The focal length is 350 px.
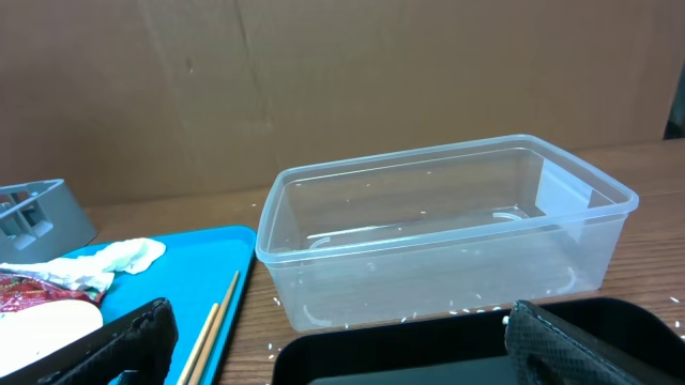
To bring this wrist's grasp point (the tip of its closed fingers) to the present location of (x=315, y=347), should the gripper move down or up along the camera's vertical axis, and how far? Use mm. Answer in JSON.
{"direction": "down", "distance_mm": 86}

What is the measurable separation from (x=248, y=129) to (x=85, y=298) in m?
0.34

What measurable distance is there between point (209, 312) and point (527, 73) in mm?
565

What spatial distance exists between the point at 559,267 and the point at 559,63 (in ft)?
1.27

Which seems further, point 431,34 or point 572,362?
point 431,34

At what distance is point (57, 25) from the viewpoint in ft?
1.76

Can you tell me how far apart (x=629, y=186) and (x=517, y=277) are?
0.992ft

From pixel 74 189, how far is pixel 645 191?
957 millimetres

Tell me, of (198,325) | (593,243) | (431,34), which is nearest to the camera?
(593,243)

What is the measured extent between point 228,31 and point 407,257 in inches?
17.74

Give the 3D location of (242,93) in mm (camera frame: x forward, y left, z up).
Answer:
(576, 161, 162)

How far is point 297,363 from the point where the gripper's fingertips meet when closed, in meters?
0.20

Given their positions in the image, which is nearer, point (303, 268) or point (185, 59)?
point (303, 268)

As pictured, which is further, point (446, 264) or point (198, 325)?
point (198, 325)

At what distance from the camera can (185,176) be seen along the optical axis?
25.79 inches

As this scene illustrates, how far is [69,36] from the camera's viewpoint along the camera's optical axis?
54.5cm

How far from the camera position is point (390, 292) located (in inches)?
11.99

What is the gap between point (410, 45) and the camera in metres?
0.53

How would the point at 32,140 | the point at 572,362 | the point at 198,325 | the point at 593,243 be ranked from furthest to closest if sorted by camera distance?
the point at 32,140, the point at 198,325, the point at 593,243, the point at 572,362

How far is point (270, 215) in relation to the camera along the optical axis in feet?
1.11

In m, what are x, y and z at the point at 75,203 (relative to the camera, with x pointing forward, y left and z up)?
(0.542, 0.416, -0.020)

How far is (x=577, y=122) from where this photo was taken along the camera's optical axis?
57.7 centimetres

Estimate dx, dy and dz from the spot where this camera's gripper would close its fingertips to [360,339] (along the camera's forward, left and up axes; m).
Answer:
(0.169, -0.016, -0.079)

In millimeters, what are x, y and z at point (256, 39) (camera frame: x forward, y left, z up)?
(536, 129, 235)

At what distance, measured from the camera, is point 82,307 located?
0.37 metres

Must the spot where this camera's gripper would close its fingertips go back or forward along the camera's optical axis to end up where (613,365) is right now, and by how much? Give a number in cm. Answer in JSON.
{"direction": "back", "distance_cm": 3.4}

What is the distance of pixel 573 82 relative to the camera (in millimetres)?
548
